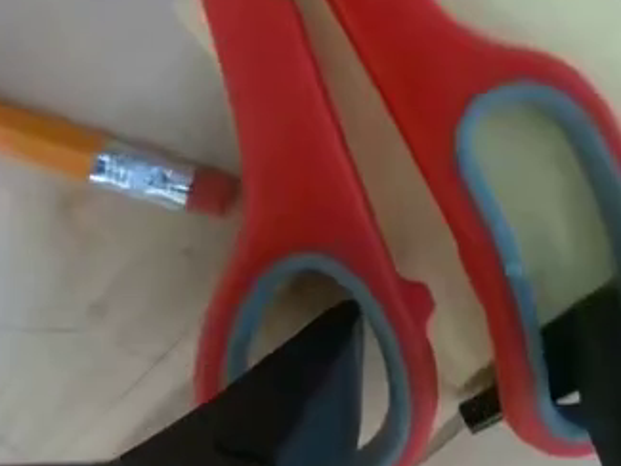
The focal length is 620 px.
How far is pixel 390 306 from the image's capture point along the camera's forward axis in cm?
9.3

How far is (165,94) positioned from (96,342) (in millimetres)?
46

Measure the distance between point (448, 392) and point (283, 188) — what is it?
0.157 ft

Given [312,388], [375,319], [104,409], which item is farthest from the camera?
[104,409]

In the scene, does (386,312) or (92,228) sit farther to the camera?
(92,228)

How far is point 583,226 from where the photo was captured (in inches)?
3.73

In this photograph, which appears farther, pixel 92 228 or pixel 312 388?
pixel 92 228

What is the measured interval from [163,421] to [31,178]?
50 millimetres

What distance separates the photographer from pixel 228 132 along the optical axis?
4.35 inches

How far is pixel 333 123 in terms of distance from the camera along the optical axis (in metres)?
0.091

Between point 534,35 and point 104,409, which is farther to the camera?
point 104,409

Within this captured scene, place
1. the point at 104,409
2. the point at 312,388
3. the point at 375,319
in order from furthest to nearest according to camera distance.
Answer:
the point at 104,409 → the point at 375,319 → the point at 312,388

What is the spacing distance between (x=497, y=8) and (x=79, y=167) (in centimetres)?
7.3

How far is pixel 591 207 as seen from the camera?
94 mm

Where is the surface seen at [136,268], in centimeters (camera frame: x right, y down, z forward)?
(-3.0, 0.6, 11.6)

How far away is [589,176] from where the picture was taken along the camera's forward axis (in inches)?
3.64

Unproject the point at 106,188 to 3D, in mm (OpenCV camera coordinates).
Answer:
(-34, -8, 113)

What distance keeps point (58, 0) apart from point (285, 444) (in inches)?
3.11

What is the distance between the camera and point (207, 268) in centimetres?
11.7

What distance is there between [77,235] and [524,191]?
0.075 metres

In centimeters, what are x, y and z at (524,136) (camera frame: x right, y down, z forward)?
(3.3, -1.5, 9.3)

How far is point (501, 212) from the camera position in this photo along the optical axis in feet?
0.300

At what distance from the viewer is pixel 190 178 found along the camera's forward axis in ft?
0.363
